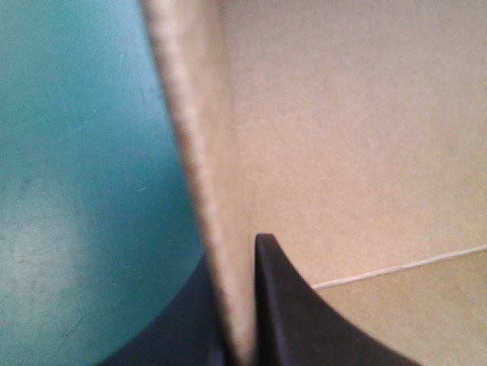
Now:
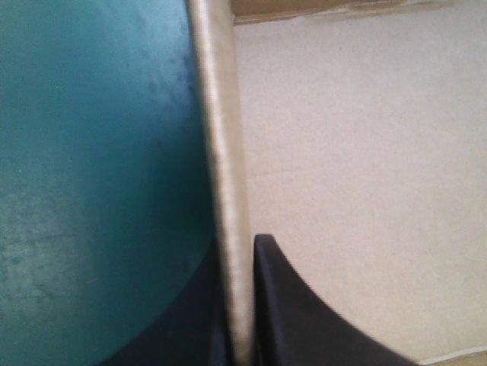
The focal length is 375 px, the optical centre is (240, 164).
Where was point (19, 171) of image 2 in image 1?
[93, 118]
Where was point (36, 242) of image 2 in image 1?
[104, 166]
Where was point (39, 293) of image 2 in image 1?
[105, 202]
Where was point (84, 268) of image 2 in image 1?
[135, 184]
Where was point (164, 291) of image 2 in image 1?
[188, 202]
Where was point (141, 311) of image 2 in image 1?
[173, 216]
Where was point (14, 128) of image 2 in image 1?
[91, 90]
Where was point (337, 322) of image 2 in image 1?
on the gripper
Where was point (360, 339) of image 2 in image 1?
on the gripper
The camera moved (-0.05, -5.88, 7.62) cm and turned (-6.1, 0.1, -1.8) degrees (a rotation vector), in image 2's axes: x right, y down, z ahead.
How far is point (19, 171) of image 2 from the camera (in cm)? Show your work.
Same point in image 1: (93, 118)
Lens distortion: small
Without the rotation = (93, 118) rotated by (6.1, -0.1, 1.8) degrees = (92, 72)
Parallax in y = 72 - 171 = -99 px
Pixels from centre = 72 - 164 = -92 px
Depth = (focal length × move down - pixels from centre × move ahead) / parallax = (375 × (-5.88) - (-92) × 7.62) / (-99) = (-2205 - (-701.04)) / (-99) = -1503.96 / (-99) = 15.2 cm
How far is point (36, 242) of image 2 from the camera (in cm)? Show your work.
Same point in image 1: (104, 166)
Lens distortion: small
Without the rotation = (104, 166) rotated by (6.1, -0.1, 1.8) degrees = (103, 122)
Parallax in y = 122 - 242 = -120 px
Pixels from centre = 122 - 164 = -42 px
Depth = (focal length × move down - pixels from centre × move ahead) / parallax = (375 × (-5.88) - (-42) × 7.62) / (-120) = (-2205 - (-320.04)) / (-120) = -1884.96 / (-120) = 15.7 cm
